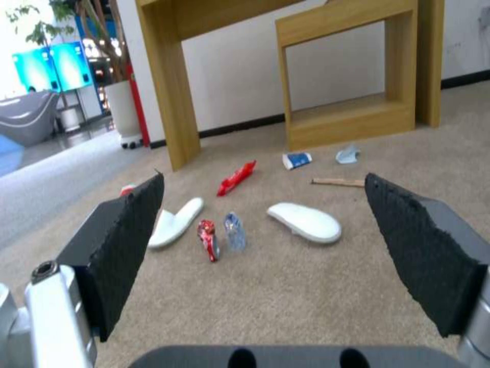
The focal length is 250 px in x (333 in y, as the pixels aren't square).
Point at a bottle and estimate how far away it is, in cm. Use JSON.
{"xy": [235, 238], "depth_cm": 68.9}
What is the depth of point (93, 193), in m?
1.492
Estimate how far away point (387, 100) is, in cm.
128.1
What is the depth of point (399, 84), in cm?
121.1
